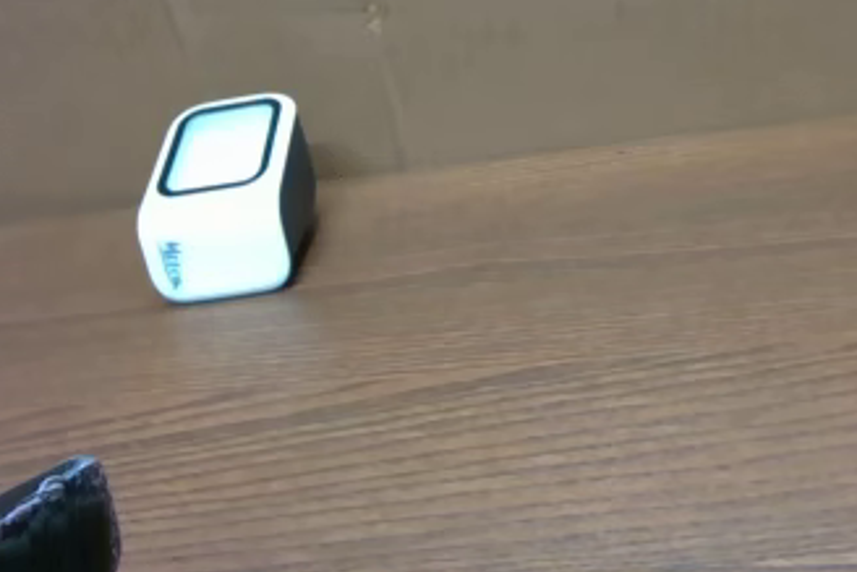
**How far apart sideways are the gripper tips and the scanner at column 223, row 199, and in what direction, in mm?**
180 mm left, roughly.

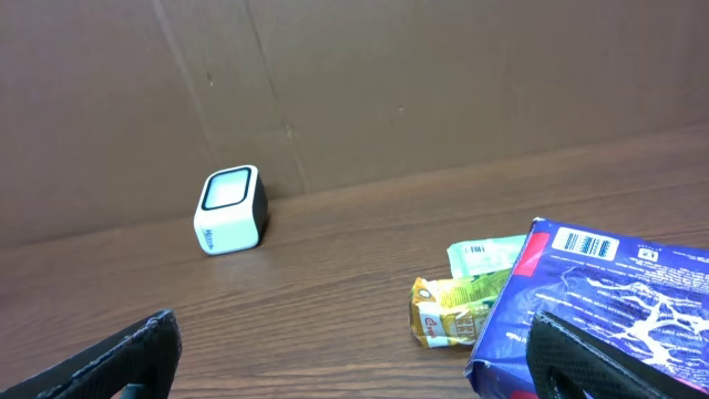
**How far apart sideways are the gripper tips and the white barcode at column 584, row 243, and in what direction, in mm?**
142 mm right, roughly.

